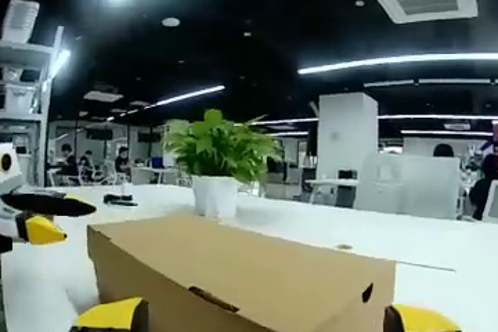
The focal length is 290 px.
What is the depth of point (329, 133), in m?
5.10
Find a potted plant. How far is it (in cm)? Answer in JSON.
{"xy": [223, 154], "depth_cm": 86.0}
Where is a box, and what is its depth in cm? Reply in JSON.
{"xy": [263, 320], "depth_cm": 13.6}
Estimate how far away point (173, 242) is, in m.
0.27
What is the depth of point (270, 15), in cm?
291.4
